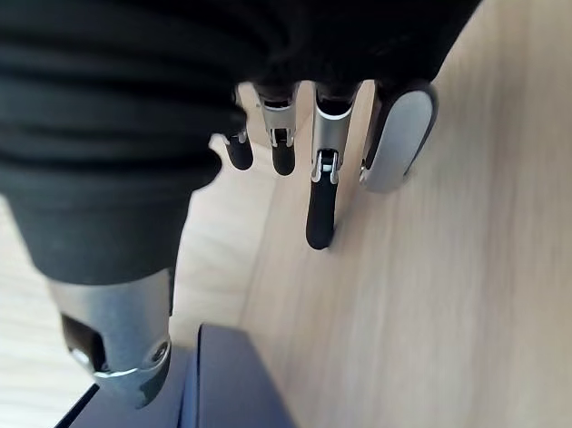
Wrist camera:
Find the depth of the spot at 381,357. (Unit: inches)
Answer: 4.4 in.
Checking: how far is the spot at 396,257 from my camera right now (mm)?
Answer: 116 mm.
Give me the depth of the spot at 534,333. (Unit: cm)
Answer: 7.5 cm.
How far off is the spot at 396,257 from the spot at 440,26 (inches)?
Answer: 3.0 in.
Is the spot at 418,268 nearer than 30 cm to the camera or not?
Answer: Yes.
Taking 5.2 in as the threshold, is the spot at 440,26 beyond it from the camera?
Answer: No.
